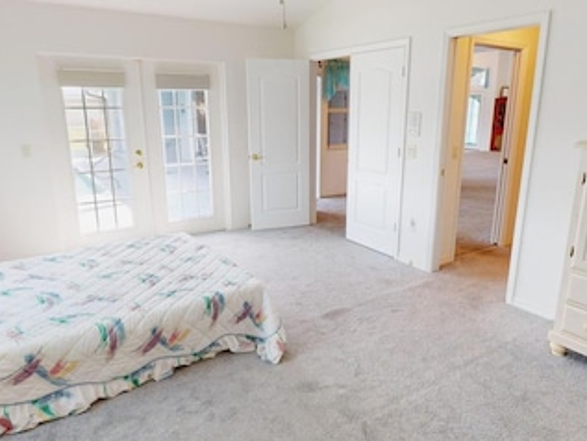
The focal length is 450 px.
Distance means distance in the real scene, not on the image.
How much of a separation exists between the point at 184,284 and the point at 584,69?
2676 mm

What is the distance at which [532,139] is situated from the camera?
292cm

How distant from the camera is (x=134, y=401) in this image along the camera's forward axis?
7.34 feet

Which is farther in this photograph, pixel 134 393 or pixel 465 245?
pixel 465 245

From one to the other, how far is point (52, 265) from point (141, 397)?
3.88 ft

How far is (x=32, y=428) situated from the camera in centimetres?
205

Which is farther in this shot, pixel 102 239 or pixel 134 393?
pixel 102 239

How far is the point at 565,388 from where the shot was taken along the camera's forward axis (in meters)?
2.31

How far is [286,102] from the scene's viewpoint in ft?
15.9

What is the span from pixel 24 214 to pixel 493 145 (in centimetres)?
1017

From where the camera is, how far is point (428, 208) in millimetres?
3757

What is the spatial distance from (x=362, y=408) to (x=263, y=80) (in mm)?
3541

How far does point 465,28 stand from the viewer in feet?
10.4

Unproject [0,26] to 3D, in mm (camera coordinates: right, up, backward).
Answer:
(-2360, 1564, -3657)

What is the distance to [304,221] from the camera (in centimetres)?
530

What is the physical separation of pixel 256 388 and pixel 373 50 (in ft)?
9.93

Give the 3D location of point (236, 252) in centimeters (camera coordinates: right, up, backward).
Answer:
(-55, -32, -439)

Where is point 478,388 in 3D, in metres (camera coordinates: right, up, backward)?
(0.96, -0.87, -2.32)

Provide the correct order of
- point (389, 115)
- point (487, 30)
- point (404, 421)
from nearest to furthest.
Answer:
1. point (404, 421)
2. point (487, 30)
3. point (389, 115)

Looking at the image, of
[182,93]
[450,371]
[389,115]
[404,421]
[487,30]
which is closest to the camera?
[404,421]

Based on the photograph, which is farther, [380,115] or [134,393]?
[380,115]

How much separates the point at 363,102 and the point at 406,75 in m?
0.59

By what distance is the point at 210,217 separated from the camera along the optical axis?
514 cm
